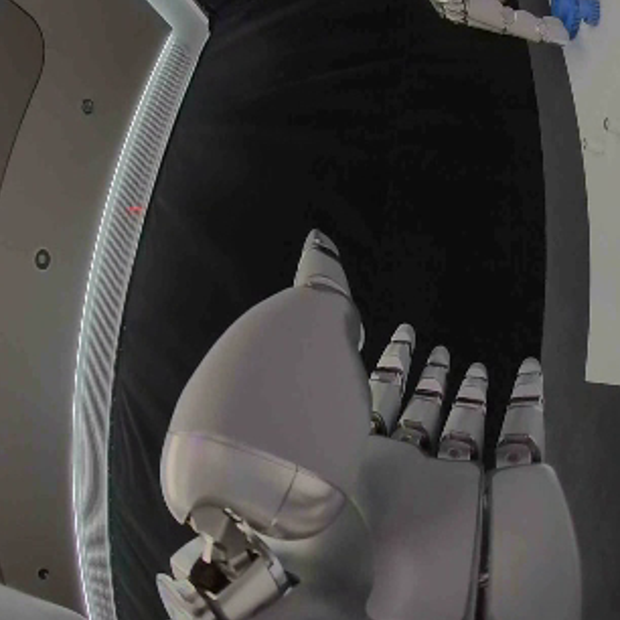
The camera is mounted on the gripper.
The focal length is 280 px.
camera to the surface at (503, 130) distance pls
Approximately 49.8 centimetres.
Could you estimate how far the surface at (116, 219) is from the camera?
120.3 centimetres, roughly.
How far away from the viewer does the surface at (570, 221) sit?
About 19.2 centimetres from the camera.
Which of these two is further from the camera: the surface at (426, 256), the surface at (215, 144)?
Probably the surface at (215, 144).
Which of these two is further from the camera: the surface at (390, 203), the surface at (175, 128)?
It's the surface at (175, 128).
Compute the norm of the vector from the surface at (175, 128) to the surface at (503, 130).
Around 154.8 centimetres, point to point.
